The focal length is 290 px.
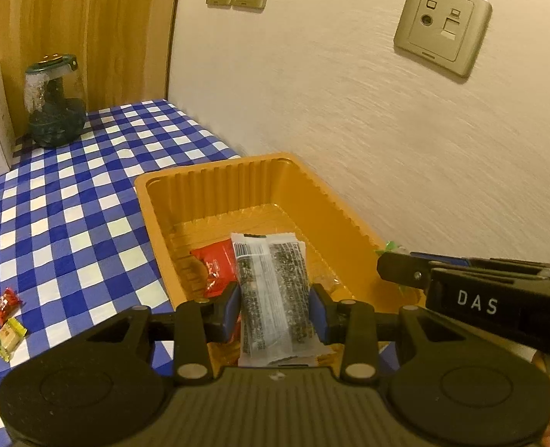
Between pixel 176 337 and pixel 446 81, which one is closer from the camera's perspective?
pixel 176 337

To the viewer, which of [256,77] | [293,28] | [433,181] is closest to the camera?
[433,181]

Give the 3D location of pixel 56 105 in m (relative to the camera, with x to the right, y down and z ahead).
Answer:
(-0.386, -0.206, 0.366)

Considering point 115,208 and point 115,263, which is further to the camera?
point 115,208

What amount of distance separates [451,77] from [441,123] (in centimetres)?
4.8

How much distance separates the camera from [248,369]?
0.062m

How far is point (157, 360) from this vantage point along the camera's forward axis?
21.5 centimetres

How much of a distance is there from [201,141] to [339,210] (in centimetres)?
30.5

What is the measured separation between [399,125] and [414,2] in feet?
0.450

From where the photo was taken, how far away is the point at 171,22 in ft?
1.656

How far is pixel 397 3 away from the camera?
20.9cm

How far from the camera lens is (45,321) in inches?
8.08

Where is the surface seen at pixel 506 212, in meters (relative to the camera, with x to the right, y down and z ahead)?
(0.223, -0.009, 0.210)

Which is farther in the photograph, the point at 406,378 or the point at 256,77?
the point at 256,77

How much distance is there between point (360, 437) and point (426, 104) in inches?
11.31

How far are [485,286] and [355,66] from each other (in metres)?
0.280

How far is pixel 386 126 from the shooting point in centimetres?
28.2

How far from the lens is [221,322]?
0.097 metres

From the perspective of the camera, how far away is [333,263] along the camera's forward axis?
0.333 metres

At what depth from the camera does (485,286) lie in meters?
0.085

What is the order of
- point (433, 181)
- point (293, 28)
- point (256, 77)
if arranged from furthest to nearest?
point (256, 77)
point (293, 28)
point (433, 181)

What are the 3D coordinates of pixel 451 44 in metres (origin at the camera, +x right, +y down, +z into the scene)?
(0.163, -0.164, 0.188)

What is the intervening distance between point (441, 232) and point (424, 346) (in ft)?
0.829
